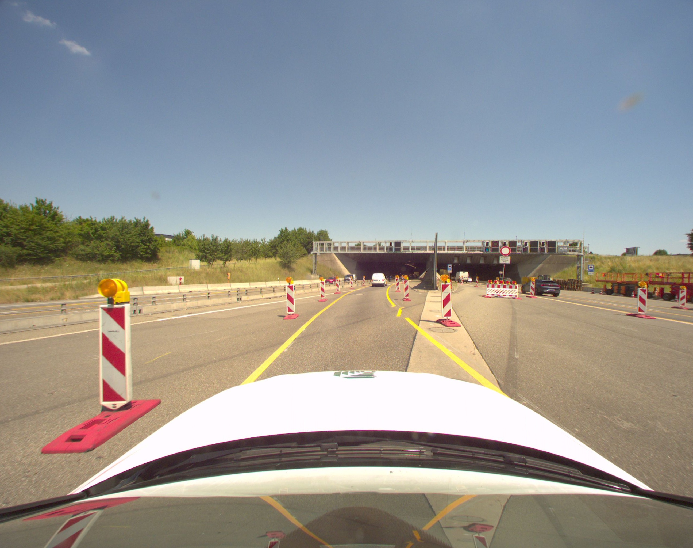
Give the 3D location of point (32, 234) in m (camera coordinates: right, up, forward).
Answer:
(-37.76, 4.48, 30.72)

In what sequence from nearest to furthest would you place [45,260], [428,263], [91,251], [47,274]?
[47,274] → [45,260] → [91,251] → [428,263]

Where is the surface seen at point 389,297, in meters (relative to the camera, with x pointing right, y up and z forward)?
(2.65, -1.71, 17.77)

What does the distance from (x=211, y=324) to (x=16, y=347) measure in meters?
4.08

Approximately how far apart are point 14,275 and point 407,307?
139ft

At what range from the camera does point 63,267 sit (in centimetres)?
3336

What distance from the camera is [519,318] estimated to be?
9.74 m

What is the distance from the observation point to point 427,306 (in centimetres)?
1266

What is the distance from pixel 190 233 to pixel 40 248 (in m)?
36.6

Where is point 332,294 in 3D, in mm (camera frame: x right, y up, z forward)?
(-1621, -1862, 22080)

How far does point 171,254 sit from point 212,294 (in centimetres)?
4918

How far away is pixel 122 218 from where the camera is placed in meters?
41.7

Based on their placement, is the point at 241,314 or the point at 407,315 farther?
the point at 241,314

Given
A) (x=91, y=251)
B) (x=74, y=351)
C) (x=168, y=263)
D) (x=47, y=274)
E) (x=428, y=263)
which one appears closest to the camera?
(x=74, y=351)

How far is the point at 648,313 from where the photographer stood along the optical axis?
1290 cm

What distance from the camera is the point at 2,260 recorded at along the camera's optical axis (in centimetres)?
2910

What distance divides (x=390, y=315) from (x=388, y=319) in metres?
0.95

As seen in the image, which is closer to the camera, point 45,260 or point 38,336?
point 38,336

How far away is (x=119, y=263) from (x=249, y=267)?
1920cm

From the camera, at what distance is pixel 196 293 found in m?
25.9

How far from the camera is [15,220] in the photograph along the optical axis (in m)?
29.9

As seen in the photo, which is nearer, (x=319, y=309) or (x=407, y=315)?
(x=407, y=315)

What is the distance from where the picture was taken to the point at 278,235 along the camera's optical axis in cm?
6916
